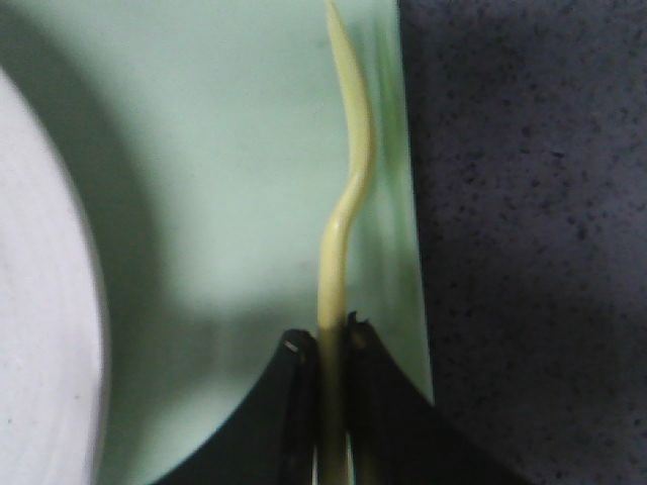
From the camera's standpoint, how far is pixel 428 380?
0.14 metres

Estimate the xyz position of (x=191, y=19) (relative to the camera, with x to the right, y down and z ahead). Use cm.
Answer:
(-3.8, -6.3, 14.9)

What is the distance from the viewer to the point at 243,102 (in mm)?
147

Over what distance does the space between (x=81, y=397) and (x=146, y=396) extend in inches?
0.79

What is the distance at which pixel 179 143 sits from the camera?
0.15 metres

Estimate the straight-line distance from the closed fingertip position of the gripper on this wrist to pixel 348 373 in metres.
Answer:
0.03

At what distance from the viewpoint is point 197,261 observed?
0.480 feet

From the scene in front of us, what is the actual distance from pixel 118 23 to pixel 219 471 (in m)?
0.13

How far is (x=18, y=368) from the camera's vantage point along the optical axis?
0.15 meters

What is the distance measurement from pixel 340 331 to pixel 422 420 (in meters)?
0.04

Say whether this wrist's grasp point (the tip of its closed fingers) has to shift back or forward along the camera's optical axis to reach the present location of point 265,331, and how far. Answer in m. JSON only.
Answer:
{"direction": "forward", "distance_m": 0.028}

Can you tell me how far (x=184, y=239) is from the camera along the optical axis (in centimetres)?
14.7

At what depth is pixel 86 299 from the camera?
0.12 m

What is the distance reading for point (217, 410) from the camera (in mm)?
145

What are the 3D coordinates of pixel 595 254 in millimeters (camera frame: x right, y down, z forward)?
(79, 7, 144)

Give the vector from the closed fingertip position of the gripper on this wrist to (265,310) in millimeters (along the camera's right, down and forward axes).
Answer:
(-19, -9, 28)

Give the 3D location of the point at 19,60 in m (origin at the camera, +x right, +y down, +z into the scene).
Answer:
(-0.090, -0.051, 0.150)

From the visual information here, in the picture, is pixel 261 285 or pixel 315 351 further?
pixel 261 285

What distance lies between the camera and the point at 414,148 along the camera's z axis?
0.15 meters

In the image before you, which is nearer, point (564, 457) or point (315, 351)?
point (315, 351)

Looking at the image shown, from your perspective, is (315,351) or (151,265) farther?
(151,265)

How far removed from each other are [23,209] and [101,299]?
3.9cm

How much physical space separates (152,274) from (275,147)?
0.05 meters

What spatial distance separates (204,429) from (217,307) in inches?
1.39

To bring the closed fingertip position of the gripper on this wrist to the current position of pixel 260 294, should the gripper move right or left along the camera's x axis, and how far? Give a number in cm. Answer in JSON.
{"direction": "left", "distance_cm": 2.1}
